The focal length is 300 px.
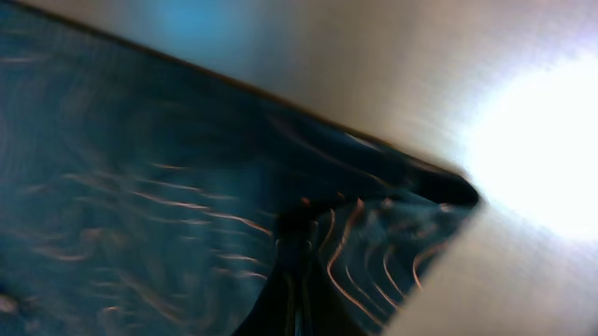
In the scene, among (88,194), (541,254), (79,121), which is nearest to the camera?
(541,254)

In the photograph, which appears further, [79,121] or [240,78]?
[79,121]

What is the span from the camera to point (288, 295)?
0.068m

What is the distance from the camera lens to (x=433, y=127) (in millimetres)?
117

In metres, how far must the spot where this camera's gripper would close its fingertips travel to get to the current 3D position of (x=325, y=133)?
0.060

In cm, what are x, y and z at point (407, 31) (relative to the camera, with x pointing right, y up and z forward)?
(3.9, 4.7, 10.5)

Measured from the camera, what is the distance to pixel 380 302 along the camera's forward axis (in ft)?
0.529

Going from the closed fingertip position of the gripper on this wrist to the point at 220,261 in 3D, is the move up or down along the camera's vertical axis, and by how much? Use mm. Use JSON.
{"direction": "down", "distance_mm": 25}

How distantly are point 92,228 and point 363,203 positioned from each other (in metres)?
0.195

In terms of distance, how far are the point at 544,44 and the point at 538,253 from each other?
0.084 m

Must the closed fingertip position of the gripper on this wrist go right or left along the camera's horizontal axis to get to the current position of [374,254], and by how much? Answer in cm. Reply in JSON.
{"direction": "right", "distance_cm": 3.8}

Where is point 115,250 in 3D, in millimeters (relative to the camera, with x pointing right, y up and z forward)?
(-132, -62, 220)

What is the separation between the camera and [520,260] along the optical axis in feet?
0.423

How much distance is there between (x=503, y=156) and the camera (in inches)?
4.46

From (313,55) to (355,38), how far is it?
17mm

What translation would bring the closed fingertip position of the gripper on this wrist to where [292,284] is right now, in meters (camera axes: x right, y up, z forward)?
(-0.001, 0.006, -0.022)

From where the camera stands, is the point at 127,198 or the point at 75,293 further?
the point at 75,293

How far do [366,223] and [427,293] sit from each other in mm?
50

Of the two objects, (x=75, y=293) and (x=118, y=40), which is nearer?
(x=118, y=40)

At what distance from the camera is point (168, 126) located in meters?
0.153

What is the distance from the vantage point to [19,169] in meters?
0.213

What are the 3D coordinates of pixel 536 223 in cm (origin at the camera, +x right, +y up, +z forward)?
(9.6, -2.3, 12.0)

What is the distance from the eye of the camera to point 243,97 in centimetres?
13.3

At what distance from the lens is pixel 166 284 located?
21.9 centimetres

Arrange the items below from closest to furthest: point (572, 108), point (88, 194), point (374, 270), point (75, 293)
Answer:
point (572, 108), point (374, 270), point (88, 194), point (75, 293)

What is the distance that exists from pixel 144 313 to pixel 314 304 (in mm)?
242

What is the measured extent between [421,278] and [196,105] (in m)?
0.137
